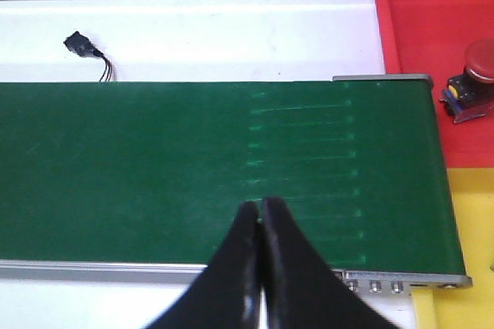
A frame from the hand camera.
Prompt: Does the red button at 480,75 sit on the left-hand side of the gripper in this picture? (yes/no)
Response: No.

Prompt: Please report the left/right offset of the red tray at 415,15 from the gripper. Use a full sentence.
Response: The side-to-side move that centers the gripper on the red tray at 415,15 is 167 mm right.

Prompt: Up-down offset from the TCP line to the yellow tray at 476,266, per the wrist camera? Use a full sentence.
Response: The up/down offset of the yellow tray at 476,266 from the tool axis, in the gripper's frame, is 145 mm down.

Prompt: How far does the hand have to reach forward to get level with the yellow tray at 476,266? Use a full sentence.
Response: Projected onto the approach axis, the distance from the fingertips to the yellow tray at 476,266 comes to 159 mm.

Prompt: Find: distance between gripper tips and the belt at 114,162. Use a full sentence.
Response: From the end effector fingertips to the belt at 114,162 it is 231 mm.

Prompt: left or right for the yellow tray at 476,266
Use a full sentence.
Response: In this image, the yellow tray at 476,266 sits on the gripper's right.

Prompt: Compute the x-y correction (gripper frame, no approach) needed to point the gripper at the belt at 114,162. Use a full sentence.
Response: To center the belt at 114,162 on the tool axis, the gripper moves 109 mm left and 73 mm down.

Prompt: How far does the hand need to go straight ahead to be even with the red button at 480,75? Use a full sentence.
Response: Only counting the approach direction, the red button at 480,75 is forward of the fingertip plane by 218 mm.

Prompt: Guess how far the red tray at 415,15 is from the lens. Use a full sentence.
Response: The depth of the red tray at 415,15 is 449 mm.

